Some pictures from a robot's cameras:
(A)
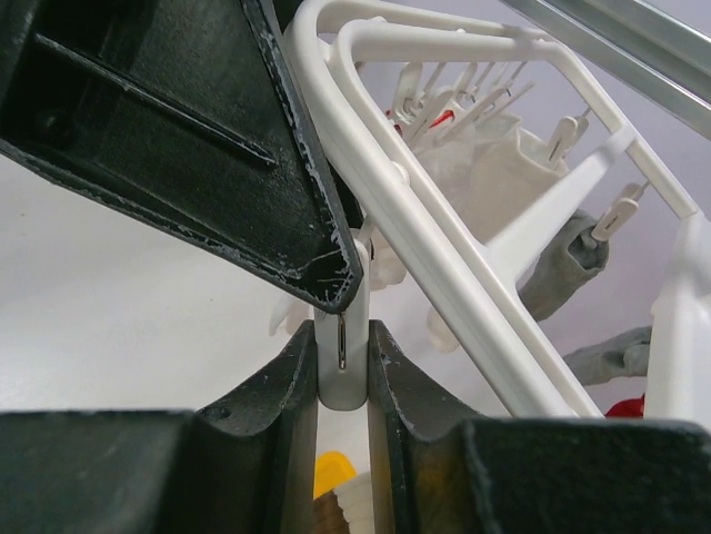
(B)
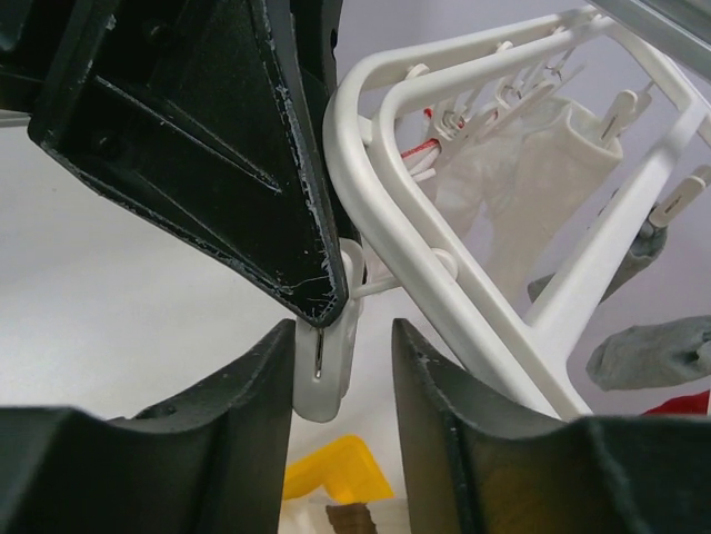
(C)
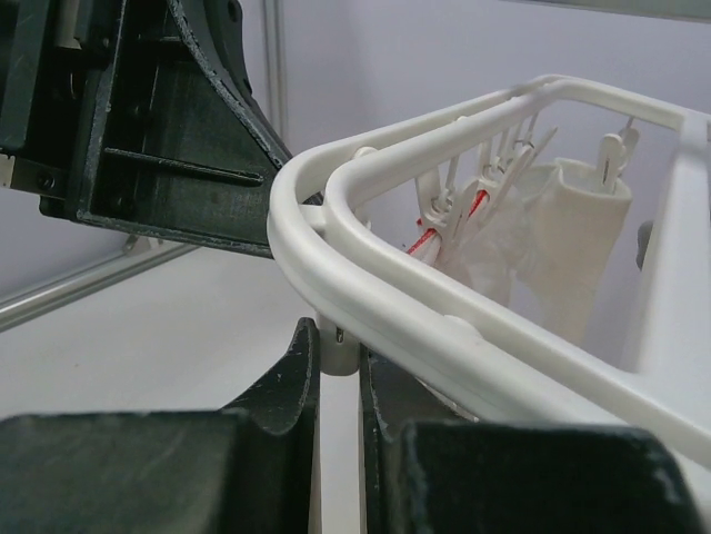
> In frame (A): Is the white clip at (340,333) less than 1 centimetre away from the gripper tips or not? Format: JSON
{"value": false}
